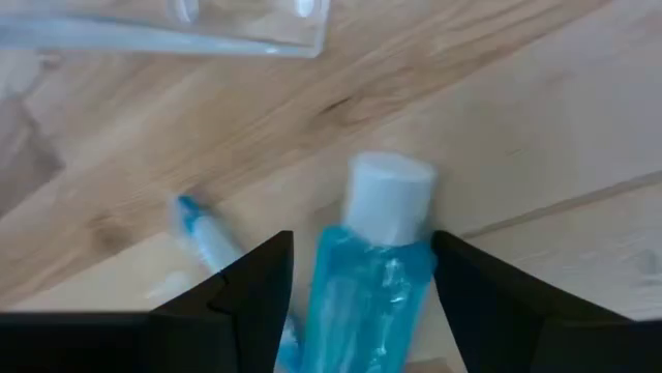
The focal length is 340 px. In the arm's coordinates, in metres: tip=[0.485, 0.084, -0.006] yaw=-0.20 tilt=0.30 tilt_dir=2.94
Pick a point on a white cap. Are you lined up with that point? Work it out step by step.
White cap: pixel (391, 184)
Where the gripper would land: (363, 244)
Offset right in the image ≈ 0.008 m
Offset up in the image ≈ 0.023 m
Image right, in the arm's axes = (cos(yaw), sin(yaw)) = (cos(-0.20), sin(-0.20)) = (0.980, -0.199)
Image up, in the arm's axes = (-sin(yaw), cos(yaw)) = (0.199, 0.980)
Move = offset right * image right + offset up * image up = 0.008 * (0.980, -0.199) + 0.023 * (0.199, 0.980) = (0.012, 0.021) m
Target = tip + move = (0.485, 0.084) + (0.012, 0.021) = (0.497, 0.105) m
Length of the move = sqrt(0.012^2 + 0.021^2) = 0.024 m
Lined up (within 0.02 m)? 0.024 >= 0.02, so no
